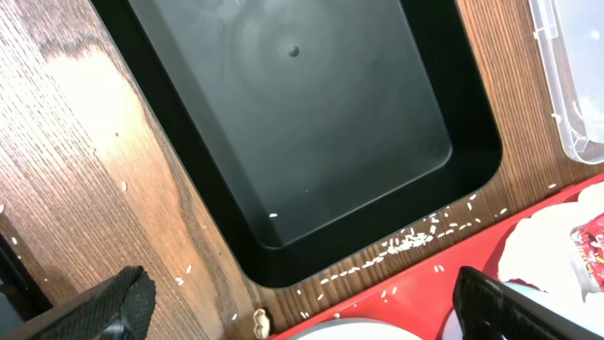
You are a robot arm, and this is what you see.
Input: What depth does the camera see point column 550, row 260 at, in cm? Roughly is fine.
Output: 26 cm
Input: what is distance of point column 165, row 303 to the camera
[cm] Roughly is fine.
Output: 24 cm
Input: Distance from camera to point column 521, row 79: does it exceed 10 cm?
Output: Yes
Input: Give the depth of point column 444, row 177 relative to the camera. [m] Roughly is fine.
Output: 0.23 m
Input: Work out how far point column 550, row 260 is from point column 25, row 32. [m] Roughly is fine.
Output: 0.42 m
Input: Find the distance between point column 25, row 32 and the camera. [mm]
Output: 196 mm
